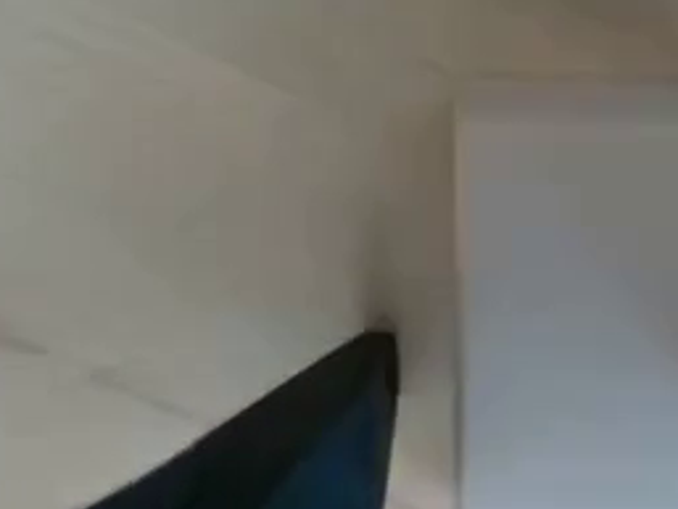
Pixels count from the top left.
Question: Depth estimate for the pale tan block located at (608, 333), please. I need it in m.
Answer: Maybe 0.094m.

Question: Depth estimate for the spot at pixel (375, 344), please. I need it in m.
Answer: Maybe 0.101m.

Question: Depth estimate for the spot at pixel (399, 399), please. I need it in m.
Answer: Maybe 0.108m.

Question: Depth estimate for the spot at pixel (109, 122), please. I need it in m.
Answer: Maybe 0.096m.

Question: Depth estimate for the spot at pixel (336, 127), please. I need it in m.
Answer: Maybe 0.092m.

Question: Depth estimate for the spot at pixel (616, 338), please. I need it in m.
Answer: Maybe 0.094m.

